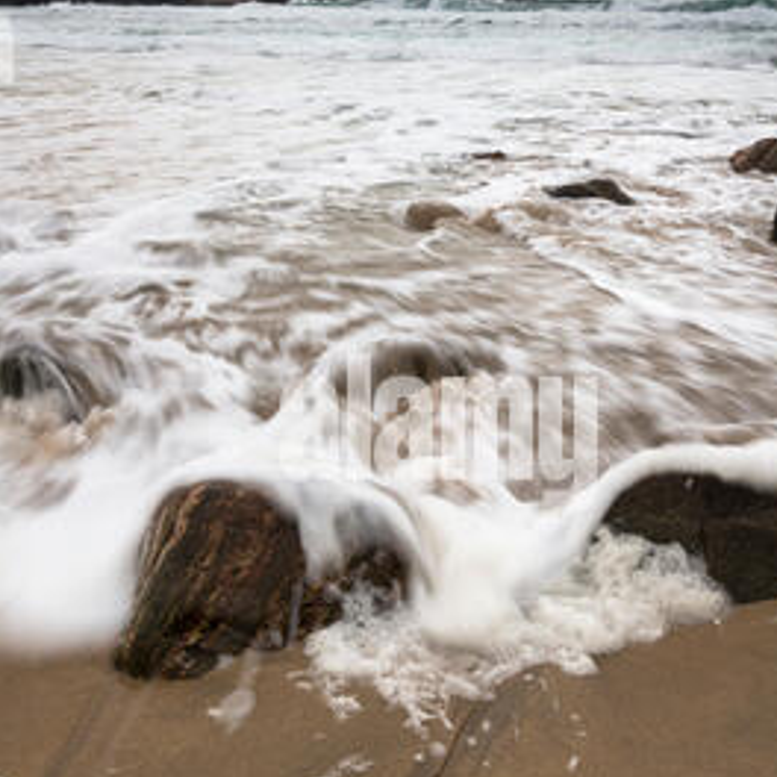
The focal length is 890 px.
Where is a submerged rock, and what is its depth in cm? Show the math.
Position in the image: (239, 581)
Edges: (133, 604), (398, 551)
Apparent size = √((398 − 133)² + (604 − 551)²) = 270 px
Physical size ≈ 65.4 cm
Distance = focal length × physical size ÷ apparent size = 890 × 65.4 ÷ 270 = 215.6 cm
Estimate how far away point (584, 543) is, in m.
2.409
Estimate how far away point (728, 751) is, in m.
1.958
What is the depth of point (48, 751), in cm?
193.9
